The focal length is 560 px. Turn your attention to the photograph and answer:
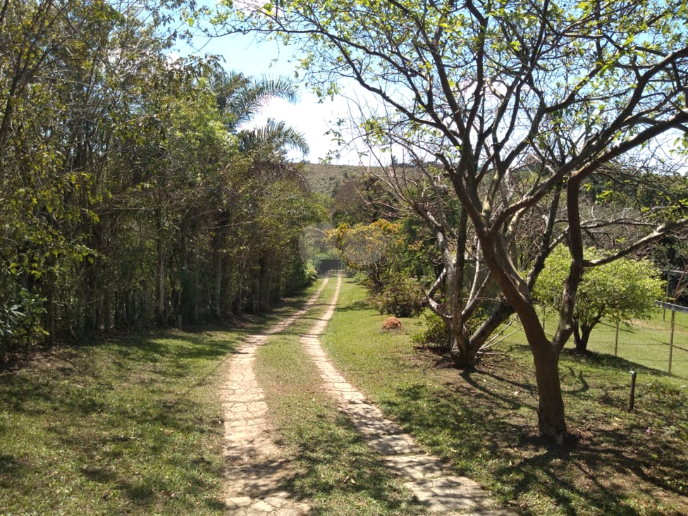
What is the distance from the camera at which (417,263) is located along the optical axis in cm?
2750

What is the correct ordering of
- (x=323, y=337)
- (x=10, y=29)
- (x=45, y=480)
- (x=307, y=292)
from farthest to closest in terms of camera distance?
(x=307, y=292) → (x=323, y=337) → (x=10, y=29) → (x=45, y=480)

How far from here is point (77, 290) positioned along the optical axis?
11.7 meters

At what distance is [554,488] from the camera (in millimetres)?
5222

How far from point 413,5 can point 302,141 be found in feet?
49.3

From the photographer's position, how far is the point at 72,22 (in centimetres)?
810

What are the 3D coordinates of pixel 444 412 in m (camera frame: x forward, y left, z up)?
(8.11, -1.44, -2.21)

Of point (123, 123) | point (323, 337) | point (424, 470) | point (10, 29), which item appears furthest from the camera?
point (323, 337)

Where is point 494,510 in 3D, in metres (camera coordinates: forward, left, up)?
(4.82, -1.29, -2.15)

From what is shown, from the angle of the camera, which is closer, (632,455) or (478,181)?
(632,455)

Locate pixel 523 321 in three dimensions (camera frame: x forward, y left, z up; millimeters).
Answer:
(6461, -2054, -731)

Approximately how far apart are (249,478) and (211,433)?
5.20 feet

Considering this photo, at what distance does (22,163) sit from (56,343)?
464cm

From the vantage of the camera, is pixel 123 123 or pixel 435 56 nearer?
pixel 435 56

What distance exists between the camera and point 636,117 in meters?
5.60

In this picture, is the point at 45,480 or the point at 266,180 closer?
the point at 45,480

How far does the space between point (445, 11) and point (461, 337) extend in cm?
601

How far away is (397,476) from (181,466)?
2140 mm

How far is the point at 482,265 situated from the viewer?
36.7 ft

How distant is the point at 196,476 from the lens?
534cm

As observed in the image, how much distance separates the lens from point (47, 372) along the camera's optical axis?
8733mm

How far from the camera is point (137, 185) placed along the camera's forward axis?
12.4m

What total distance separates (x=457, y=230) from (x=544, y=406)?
228 inches
